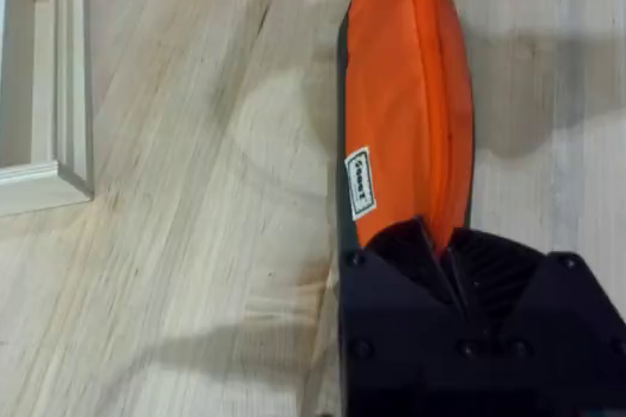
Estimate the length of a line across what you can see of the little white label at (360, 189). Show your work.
True size ≈ 3.4 cm
Opposite edges: (356, 152), (364, 214)
Size in the image = √((364 - 356)² + (214 - 152)²) = 63 px
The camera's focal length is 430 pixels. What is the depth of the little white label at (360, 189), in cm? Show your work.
Depth = focal length · true size / size in the image = 430 · 3.4 / 63 = 23.2 cm
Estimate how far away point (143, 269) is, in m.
0.270
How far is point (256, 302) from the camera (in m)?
0.265
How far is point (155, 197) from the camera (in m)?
0.286
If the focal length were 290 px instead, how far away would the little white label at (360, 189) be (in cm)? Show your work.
Depth = focal length · true size / size in the image = 290 · 3.4 / 63 = 15.7 cm
